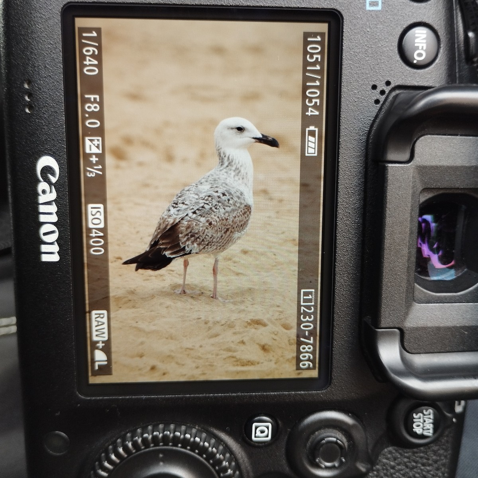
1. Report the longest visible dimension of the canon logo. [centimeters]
1.9 cm
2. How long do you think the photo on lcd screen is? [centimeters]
6.6 cm
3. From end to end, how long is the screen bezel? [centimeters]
7.1 cm
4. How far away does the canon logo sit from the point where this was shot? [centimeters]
12.6 cm
